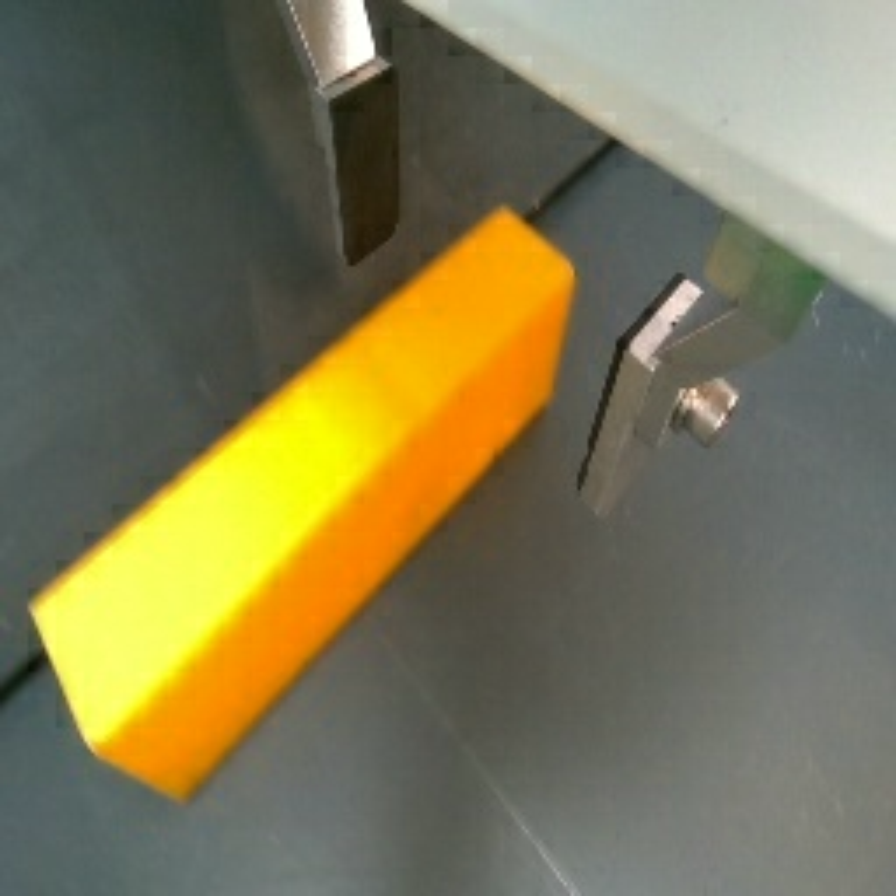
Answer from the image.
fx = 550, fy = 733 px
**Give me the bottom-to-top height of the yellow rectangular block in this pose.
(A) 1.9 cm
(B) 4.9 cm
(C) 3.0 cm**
B

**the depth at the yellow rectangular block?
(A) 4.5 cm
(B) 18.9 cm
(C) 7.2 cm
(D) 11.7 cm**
D

